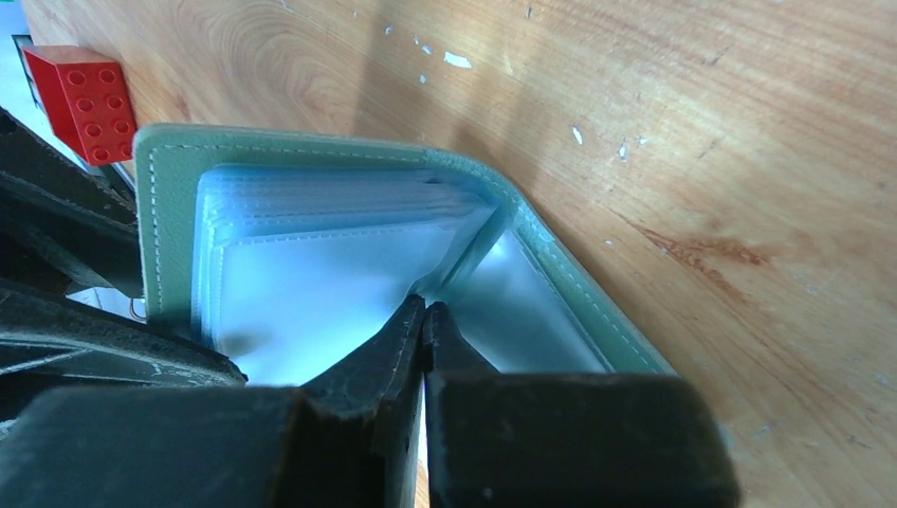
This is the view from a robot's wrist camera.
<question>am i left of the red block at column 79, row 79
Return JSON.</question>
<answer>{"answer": false}</answer>
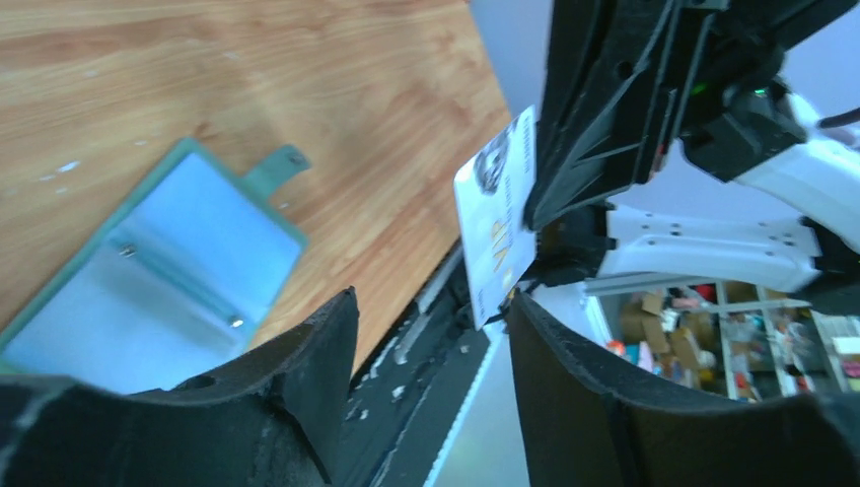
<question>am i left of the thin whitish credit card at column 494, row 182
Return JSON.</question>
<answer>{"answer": true}</answer>
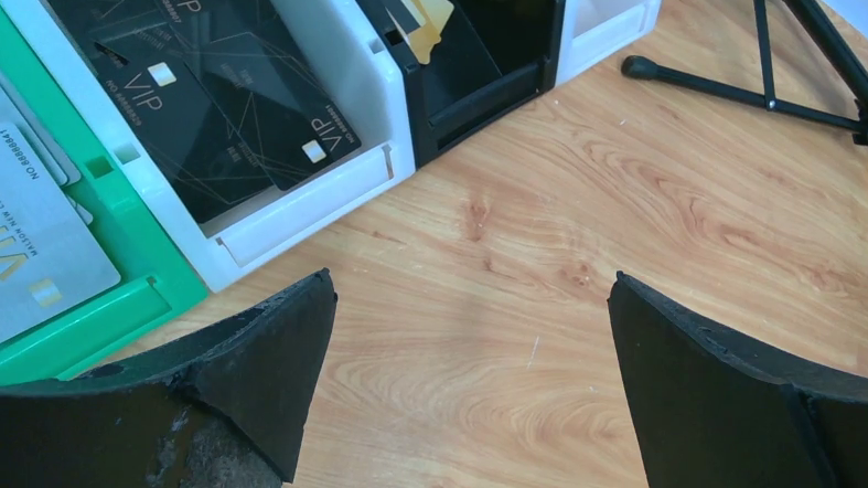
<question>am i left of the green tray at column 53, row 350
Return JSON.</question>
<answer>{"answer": false}</answer>
